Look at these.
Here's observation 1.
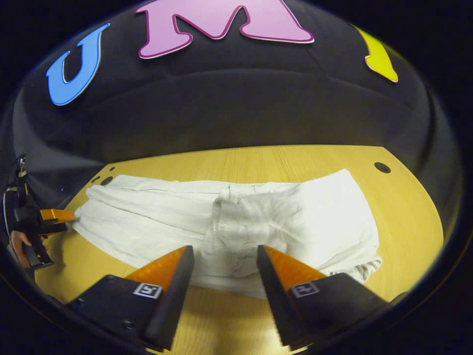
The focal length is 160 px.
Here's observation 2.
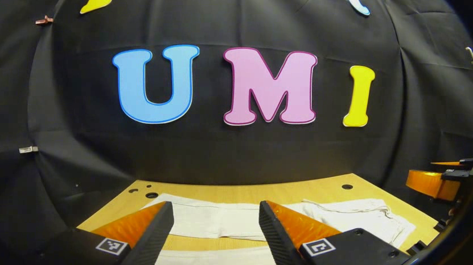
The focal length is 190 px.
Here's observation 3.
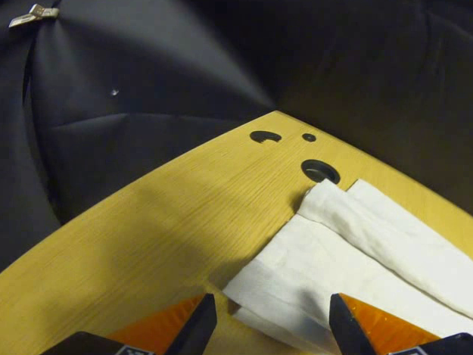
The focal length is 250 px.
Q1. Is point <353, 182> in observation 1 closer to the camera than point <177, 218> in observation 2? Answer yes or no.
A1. yes

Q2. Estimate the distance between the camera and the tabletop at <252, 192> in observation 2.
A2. 717mm

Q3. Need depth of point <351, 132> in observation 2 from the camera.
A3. 708mm

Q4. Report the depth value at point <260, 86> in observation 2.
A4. 607mm

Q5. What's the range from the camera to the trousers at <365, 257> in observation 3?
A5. 202mm

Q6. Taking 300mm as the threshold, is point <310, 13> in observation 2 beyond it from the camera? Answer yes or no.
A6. yes

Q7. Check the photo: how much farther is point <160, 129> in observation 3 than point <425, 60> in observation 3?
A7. 239mm

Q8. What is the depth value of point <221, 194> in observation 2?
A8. 704mm

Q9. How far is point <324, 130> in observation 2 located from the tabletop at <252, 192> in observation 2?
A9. 413mm

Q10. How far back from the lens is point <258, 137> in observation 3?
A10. 340mm

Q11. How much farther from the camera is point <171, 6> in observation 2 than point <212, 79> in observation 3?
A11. 135mm

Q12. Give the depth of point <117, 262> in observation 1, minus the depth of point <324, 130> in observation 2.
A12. -523mm

